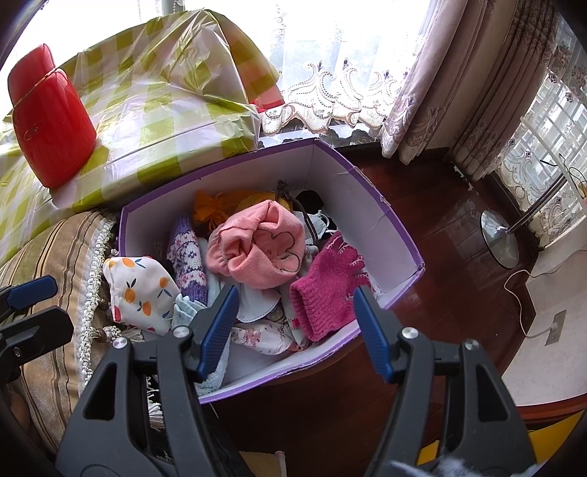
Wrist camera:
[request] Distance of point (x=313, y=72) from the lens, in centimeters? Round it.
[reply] It's about 77 centimeters away.
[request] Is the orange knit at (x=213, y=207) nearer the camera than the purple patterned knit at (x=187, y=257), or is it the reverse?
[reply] Looks like the purple patterned knit.
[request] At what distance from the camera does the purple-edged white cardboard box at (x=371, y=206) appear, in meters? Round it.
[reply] Close to 0.29 meters.
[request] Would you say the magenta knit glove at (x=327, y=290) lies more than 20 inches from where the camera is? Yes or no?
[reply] No.
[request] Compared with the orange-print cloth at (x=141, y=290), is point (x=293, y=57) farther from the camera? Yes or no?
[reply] Yes.
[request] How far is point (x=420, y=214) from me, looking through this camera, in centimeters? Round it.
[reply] I'd say 110 centimeters.
